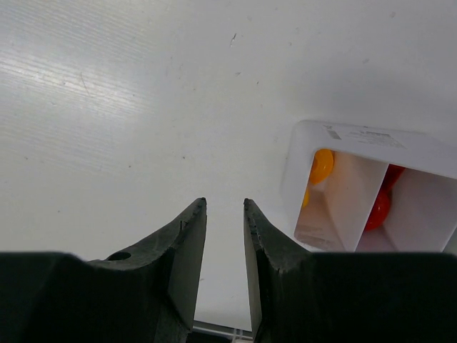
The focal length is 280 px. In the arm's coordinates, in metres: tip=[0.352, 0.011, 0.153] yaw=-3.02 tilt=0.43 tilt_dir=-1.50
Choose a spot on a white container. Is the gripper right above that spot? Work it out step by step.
White container: pixel (421, 221)
Spot straight below the gripper: (227, 127)
Offset right in the picture ≈ 0.157 m
Offset up in the picture ≈ -0.056 m
Picture right, in the arm's axes = (cos(yaw), sin(yaw)) = (cos(-3.02), sin(-3.02)) = (-0.993, -0.121)
Picture up, in the arm's axes = (-sin(yaw), cos(yaw)) = (0.121, -0.993)
Move = offset right * picture right + offset up * picture up = 0.157 * (-0.993, -0.121) + (-0.056) * (0.121, -0.993) = (-0.163, 0.037) m
Goal = tip + move = (0.352, 0.011) + (-0.163, 0.037) = (0.189, 0.048) m
Length of the move = sqrt((-0.163)^2 + 0.037^2) = 0.167 m
Lined up (within 0.02 m)? 0.167 >= 0.02, so no
